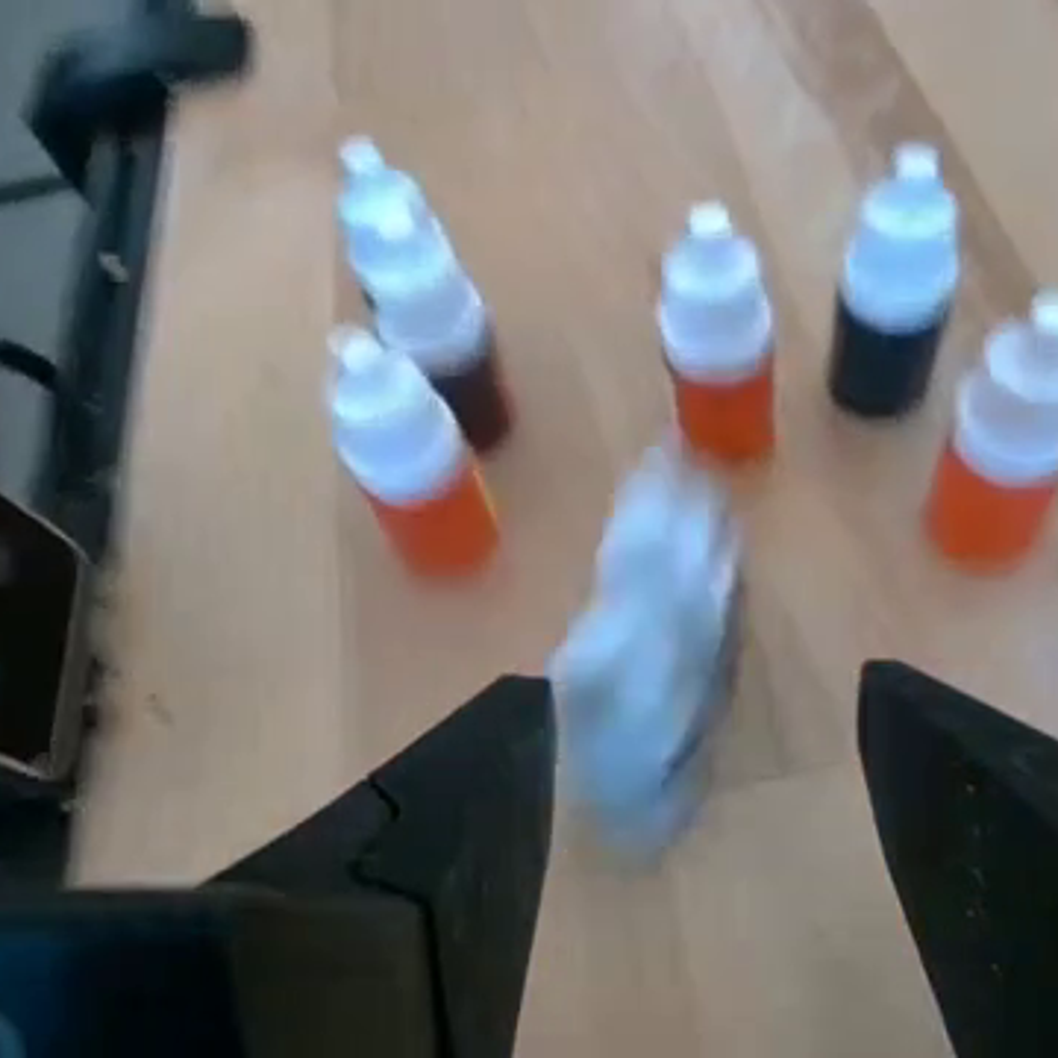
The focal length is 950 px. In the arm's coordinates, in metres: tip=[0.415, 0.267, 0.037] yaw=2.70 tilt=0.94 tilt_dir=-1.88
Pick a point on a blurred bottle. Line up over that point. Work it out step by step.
Blurred bottle: at (659, 662)
Spot straight below the gripper: (734, 795)
Error right in the image ~ -0.008 m
Error up in the image ~ 0.010 m
Image right, in the arm's axes = (cos(yaw), sin(yaw)) = (cos(2.70), sin(2.70)) = (-0.904, 0.427)
Image up, in the arm's axes = (-sin(yaw), cos(yaw)) = (-0.427, -0.904)
Move = error right * image right + error up * image up = -0.008 * (-0.904, 0.427) + 0.010 * (-0.427, -0.904) = (0.003, -0.012) m
Target = tip + move = (0.415, 0.267) + (0.003, -0.012) = (0.418, 0.255) m
Distance to move = sqrt(0.003**2 + (-0.012)**2) = 0.012 m
Lined up before the move (within 0.02 m)? 0.012 < 0.02, so yes
